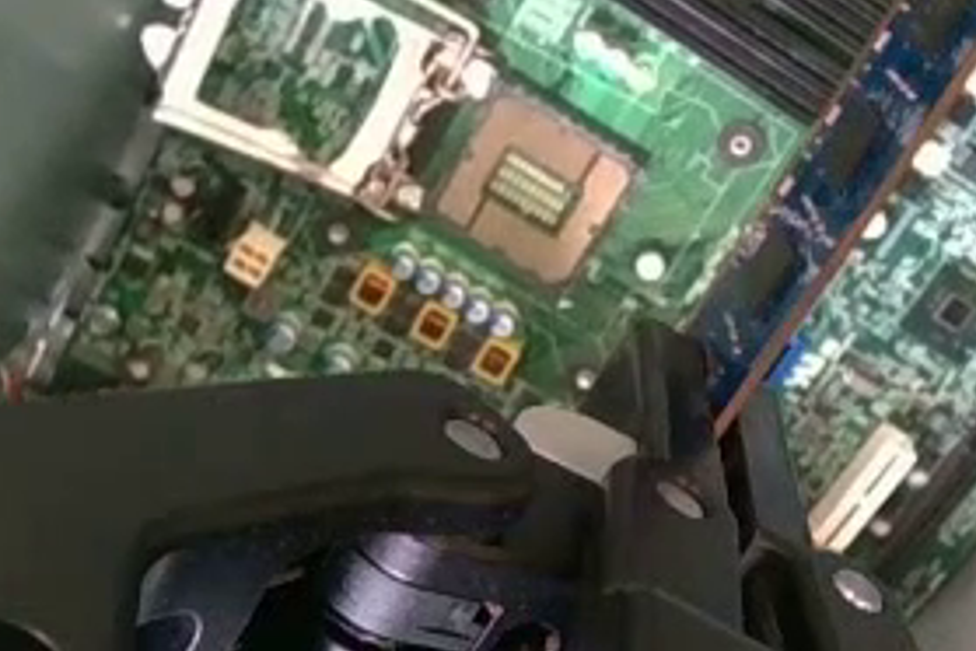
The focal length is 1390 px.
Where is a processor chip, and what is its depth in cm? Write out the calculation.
Position in the image: (540, 183)
Edges: (467, 148), (602, 229)
Size in pixels = sqrt((602 - 467)^2 + (229 - 148)^2) = 157 px
True size ≈ 3.9 cm
Depth = focal length * true size / size in pixels = 1390 * 3.9 / 157 = 34.5 cm
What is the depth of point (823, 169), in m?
0.154
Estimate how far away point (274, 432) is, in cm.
9.9
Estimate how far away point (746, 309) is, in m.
0.155
